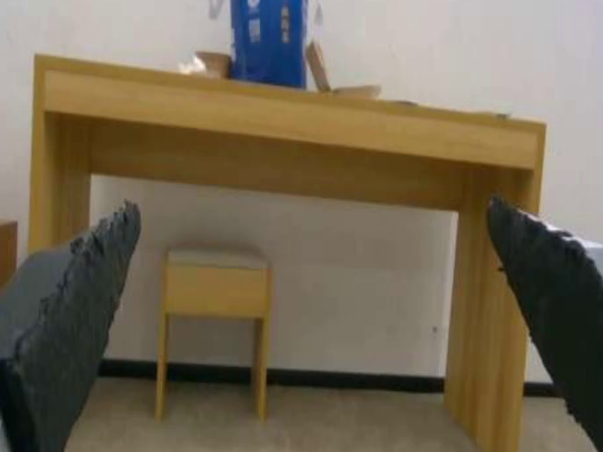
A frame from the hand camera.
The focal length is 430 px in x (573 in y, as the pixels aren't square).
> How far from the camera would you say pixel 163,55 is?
1.52 m.
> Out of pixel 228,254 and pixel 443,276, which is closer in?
Pixel 228,254.
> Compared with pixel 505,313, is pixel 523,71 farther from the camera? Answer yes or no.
Yes.
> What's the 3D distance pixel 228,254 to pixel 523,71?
1.29 m.
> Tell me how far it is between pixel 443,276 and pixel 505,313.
0.43 m.
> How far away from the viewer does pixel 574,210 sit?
1.79 m.
